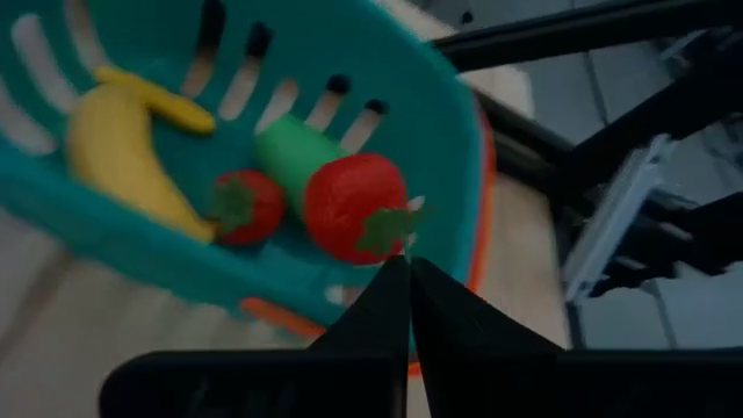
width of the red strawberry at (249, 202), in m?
0.035
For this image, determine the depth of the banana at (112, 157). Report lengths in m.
0.172
